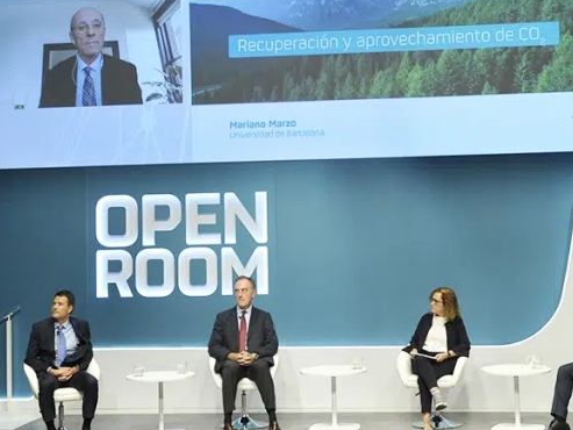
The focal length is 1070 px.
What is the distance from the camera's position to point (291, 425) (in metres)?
7.64

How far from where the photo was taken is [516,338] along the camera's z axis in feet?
26.8

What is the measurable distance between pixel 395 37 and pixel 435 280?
192 cm

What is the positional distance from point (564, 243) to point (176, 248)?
3.04 m

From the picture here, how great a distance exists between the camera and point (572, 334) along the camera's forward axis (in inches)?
310

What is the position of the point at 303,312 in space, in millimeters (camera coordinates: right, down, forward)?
(138, 761, 8411)

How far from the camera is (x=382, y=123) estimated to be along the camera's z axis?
765cm

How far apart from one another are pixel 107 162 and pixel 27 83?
86cm

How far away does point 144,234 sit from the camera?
28.2 feet

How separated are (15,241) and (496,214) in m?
3.83

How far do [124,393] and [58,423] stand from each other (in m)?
1.10

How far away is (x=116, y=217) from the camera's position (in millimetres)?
8616

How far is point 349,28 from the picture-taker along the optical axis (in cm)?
771

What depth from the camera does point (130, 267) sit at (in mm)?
8600

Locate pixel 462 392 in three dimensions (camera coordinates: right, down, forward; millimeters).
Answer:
(1326, 1339, 8053)

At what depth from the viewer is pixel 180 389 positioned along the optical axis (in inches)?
332

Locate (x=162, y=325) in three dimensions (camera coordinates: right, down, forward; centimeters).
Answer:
(-98, 88, 855)

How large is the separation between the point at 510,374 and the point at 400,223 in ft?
5.69
